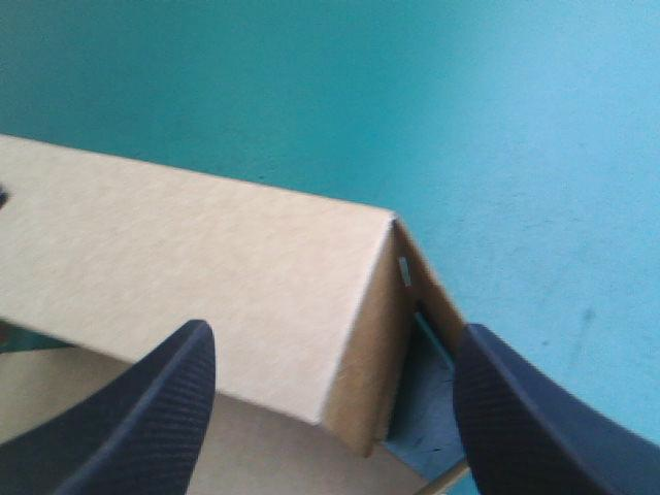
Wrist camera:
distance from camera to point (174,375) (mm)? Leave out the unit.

94

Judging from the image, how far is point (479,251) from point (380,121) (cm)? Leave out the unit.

16.1

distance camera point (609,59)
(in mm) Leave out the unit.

460

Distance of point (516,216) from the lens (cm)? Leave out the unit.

42.2

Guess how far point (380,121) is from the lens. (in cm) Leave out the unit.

49.3

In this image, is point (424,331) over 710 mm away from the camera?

No

